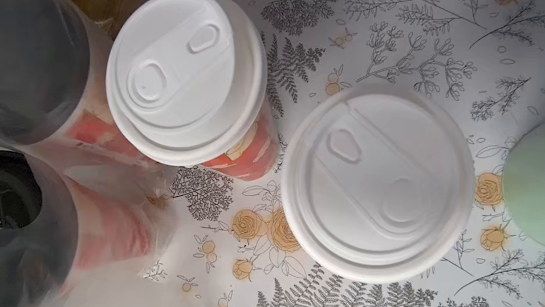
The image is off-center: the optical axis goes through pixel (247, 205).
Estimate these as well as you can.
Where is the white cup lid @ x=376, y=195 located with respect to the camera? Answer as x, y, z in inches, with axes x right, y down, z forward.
2.1, -0.2, 6.8
